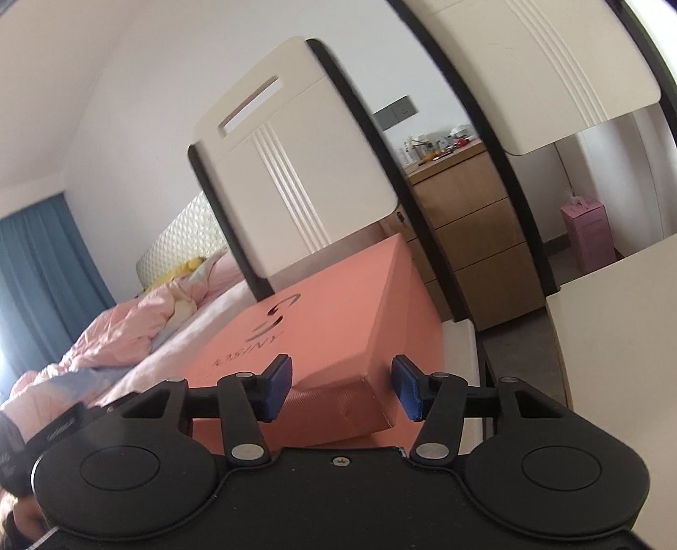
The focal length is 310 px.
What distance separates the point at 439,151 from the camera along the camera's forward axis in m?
1.039

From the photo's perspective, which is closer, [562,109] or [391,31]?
[562,109]

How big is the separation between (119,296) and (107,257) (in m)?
0.369

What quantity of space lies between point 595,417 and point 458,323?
262mm

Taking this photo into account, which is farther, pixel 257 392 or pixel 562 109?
pixel 562 109

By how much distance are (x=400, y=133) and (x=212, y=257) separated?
0.918m

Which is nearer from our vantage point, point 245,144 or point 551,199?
point 245,144

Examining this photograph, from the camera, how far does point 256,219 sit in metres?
0.506

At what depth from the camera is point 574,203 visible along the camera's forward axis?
0.834 meters

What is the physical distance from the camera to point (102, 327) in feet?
3.292

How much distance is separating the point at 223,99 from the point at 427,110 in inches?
34.64

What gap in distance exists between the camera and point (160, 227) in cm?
174.9

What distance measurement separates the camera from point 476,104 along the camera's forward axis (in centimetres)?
31.5

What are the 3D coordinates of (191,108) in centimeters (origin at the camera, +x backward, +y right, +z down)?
(-134.7, -81.8, -94.3)

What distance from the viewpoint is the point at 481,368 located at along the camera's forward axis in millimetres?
350

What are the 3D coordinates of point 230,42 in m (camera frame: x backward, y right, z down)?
(-1.133, -0.559, -1.194)

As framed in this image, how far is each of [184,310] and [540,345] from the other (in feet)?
3.679

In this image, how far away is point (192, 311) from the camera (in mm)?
987

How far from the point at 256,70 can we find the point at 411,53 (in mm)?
887

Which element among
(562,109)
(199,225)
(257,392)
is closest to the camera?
(257,392)

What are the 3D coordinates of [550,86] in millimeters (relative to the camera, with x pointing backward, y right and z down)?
(-267, 253, -244)

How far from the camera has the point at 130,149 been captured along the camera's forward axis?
1.588 metres

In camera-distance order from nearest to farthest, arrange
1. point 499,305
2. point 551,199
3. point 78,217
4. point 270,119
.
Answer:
point 270,119 < point 499,305 < point 551,199 < point 78,217
